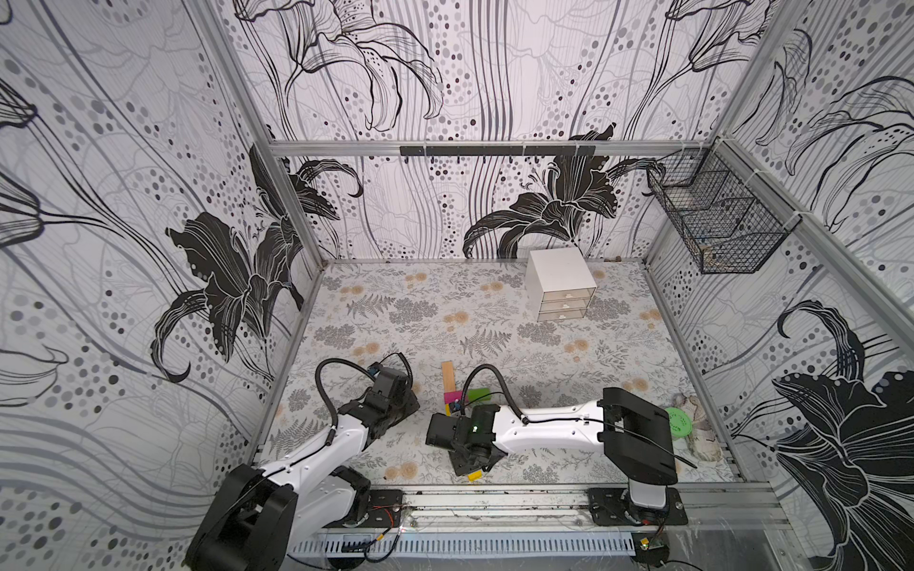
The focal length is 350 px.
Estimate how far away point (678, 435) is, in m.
0.816
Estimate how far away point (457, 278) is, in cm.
119.6
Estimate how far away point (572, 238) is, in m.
1.204
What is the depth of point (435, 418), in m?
0.644
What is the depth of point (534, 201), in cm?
109.6
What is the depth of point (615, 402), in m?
0.475
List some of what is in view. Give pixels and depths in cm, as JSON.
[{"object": "wooden building block", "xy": [448, 370], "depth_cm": 95.6}, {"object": "white drawer cabinet", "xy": [561, 283], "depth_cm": 98.1}]
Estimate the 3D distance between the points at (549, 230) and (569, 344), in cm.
39.5
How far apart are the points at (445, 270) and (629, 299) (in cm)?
61.7
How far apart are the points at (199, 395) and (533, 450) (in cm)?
74.7
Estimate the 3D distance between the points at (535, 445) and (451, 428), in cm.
16.2
